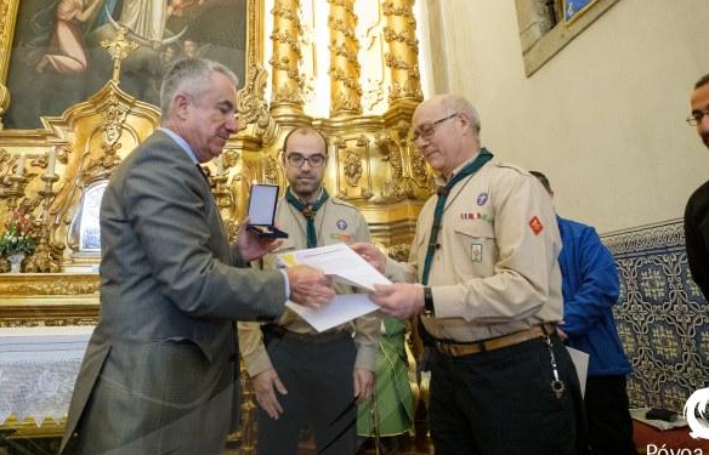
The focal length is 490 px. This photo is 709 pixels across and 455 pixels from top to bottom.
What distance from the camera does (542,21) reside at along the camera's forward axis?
13.4 feet

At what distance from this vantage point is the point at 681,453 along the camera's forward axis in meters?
2.17

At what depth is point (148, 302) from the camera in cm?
127

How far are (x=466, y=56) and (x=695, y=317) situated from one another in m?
3.45

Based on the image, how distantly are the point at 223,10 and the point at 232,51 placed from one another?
2.03 feet

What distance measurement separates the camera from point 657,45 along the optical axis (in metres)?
2.81

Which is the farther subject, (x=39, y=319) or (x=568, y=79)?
(x=39, y=319)

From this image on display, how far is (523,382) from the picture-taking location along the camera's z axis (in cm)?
154

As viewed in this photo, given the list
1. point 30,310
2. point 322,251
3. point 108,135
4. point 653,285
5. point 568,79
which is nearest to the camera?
point 322,251

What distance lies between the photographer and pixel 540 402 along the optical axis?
153 cm

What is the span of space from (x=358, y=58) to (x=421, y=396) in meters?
4.33

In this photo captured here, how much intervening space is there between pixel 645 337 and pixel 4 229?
563 centimetres

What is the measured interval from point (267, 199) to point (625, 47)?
2.59 metres

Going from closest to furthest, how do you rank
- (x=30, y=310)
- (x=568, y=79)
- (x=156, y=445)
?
(x=156, y=445), (x=568, y=79), (x=30, y=310)

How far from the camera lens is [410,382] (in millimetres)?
3572

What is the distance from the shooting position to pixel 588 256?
92.4 inches

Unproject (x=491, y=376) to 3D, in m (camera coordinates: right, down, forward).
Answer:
(0.42, 0.46, 1.58)

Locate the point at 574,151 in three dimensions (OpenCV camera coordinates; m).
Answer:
(1.54, -0.55, 3.49)

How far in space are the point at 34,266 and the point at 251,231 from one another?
13.2 ft

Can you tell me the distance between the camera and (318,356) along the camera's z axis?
216 cm

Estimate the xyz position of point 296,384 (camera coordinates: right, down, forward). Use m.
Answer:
(-0.26, 0.68, 2.15)

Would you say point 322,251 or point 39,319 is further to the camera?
point 39,319

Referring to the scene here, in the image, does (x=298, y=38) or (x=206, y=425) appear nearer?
(x=206, y=425)
